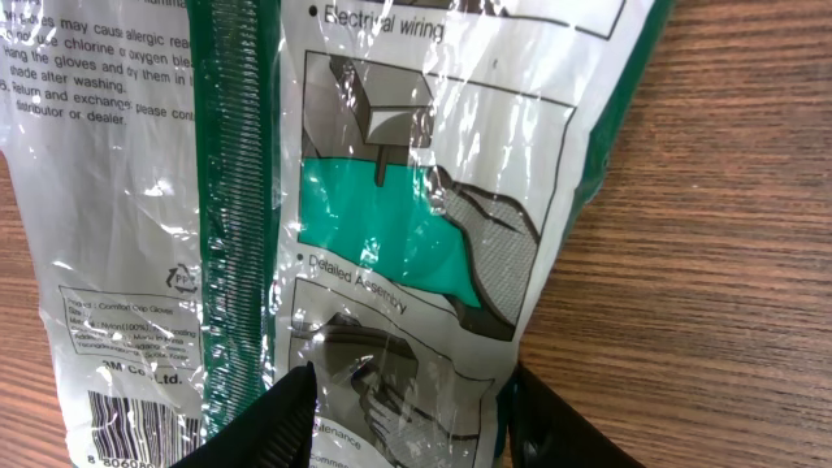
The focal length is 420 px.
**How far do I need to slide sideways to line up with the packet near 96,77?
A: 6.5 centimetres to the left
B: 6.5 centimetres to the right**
A: 6.5 centimetres to the left

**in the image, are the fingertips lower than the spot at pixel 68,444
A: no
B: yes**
A: no

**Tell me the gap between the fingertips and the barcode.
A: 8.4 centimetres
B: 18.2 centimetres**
A: 8.4 centimetres

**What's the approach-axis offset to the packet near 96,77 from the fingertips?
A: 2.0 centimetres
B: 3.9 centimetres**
A: 2.0 centimetres

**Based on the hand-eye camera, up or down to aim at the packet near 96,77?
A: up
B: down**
A: up

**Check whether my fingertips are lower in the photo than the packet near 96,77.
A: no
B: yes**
B: yes

